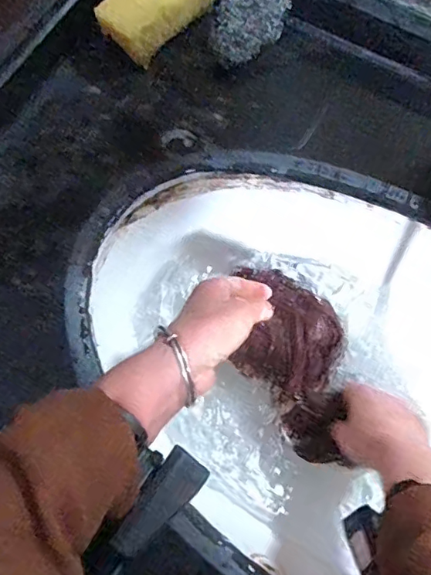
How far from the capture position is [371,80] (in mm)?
437

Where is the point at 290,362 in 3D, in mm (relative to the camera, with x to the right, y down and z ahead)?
(74, 73, 503)

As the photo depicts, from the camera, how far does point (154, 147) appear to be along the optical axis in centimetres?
45.9

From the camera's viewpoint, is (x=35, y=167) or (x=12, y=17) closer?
(x=12, y=17)

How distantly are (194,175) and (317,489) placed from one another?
12.25 inches

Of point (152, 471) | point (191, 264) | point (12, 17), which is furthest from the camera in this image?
point (191, 264)

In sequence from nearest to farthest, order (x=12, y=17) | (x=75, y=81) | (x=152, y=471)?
(x=152, y=471) < (x=12, y=17) < (x=75, y=81)

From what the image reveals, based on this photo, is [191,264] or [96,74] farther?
[191,264]

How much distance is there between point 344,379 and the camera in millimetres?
511

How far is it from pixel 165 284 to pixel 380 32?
1.036 ft

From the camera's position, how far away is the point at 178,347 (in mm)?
342

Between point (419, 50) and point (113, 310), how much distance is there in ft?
1.223

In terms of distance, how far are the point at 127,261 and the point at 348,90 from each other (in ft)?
0.869

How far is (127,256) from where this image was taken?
503 millimetres

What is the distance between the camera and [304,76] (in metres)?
0.444

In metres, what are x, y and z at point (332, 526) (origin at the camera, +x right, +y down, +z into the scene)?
(0.104, 0.212, 0.461)

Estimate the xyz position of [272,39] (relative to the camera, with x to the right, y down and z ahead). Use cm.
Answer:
(5.1, -22.4, 44.4)

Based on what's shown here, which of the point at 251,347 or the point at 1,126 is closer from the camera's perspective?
the point at 1,126

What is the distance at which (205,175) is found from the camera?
0.462m

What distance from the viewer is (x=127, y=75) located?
0.472 meters

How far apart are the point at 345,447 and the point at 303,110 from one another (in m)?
0.299

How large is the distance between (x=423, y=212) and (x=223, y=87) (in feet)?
0.693

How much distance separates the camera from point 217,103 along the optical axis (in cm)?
45.9
